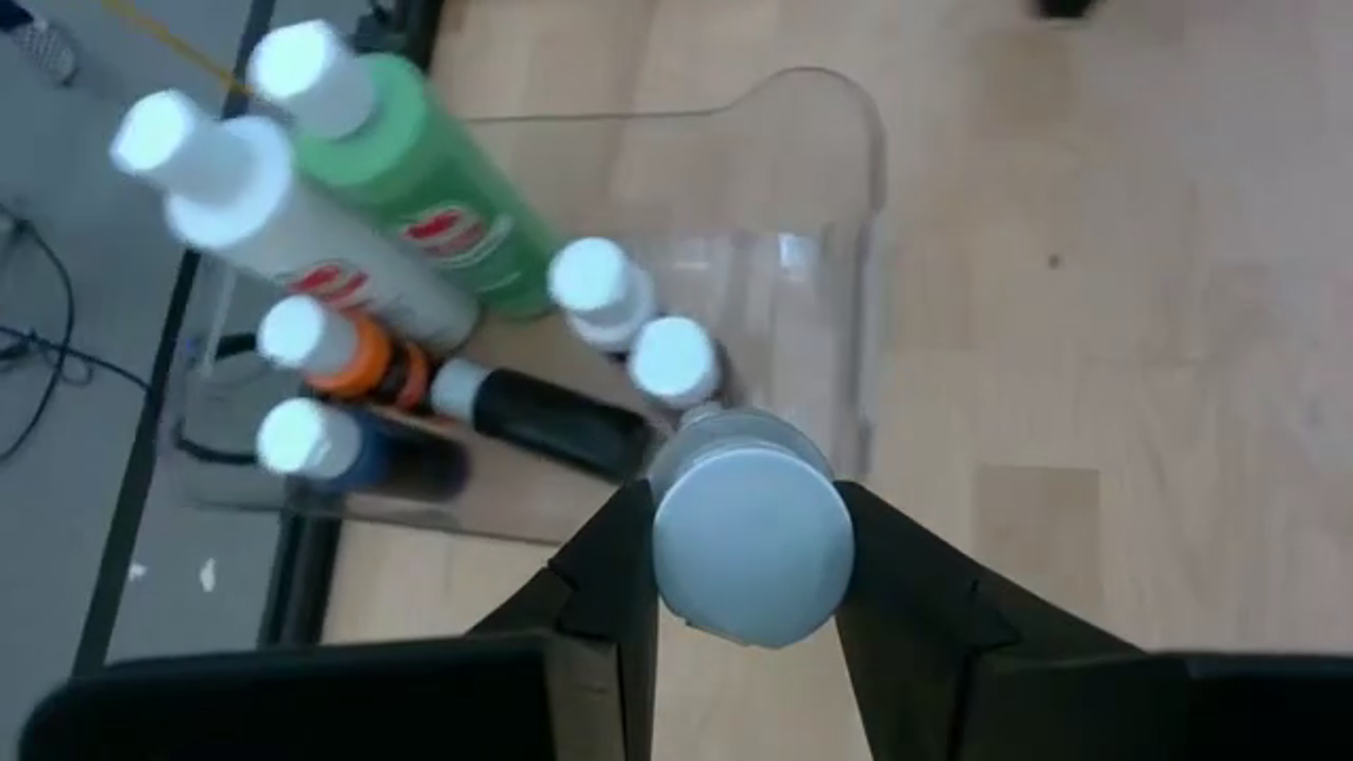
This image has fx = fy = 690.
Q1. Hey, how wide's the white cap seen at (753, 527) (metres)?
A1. Maybe 0.026 metres.

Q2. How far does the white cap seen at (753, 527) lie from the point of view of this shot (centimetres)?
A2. Looks like 8.3 centimetres.

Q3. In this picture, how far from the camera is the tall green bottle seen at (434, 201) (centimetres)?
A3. It's about 22.5 centimetres away.

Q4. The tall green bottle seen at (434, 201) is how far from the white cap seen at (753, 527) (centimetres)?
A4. ~18.6 centimetres

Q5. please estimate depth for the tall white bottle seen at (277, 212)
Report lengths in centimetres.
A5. Somewhere near 20.8 centimetres.

